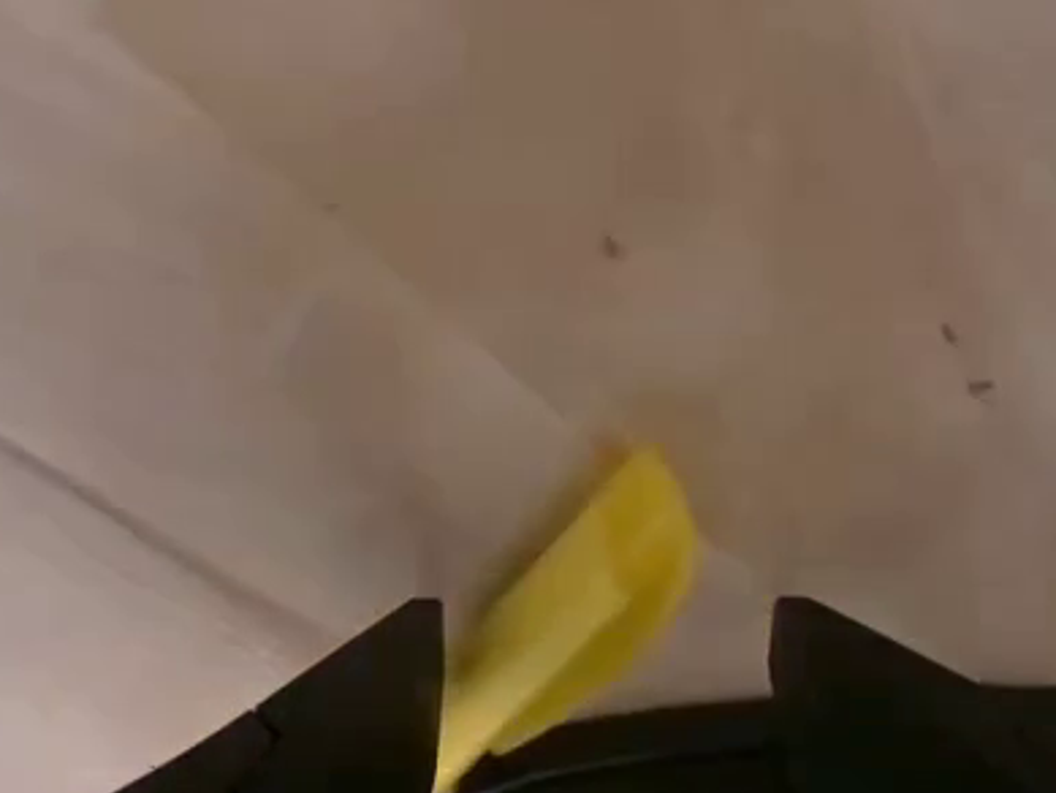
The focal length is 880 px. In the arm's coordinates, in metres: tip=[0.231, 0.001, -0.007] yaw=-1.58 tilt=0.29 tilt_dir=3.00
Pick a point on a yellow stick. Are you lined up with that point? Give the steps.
Yellow stick: pixel (574, 598)
Going straight down, the gripper lands at: (623, 631)
Error right in the picture ≈ -0.006 m
Error up in the picture ≈ 0.006 m
Picture right, in the arm's axes = (cos(yaw), sin(yaw)) = (cos(-1.58), sin(-1.58)) = (-0.009, -1.000)
Picture up, in the arm's axes = (-sin(yaw), cos(yaw)) = (1.000, -0.009)
Move = error right * picture right + error up * picture up = -0.006 * (-0.009, -1.000) + 0.006 * (1.000, -0.009) = (0.006, 0.006) m
New position = tip + move = (0.231, 0.001) + (0.006, 0.006) = (0.237, 0.007) m
Distance to move = sqrt(0.006^2 + 0.006^2) = 0.008 m
Lined up (within 0.02 m)? 0.008 < 0.02, so yes
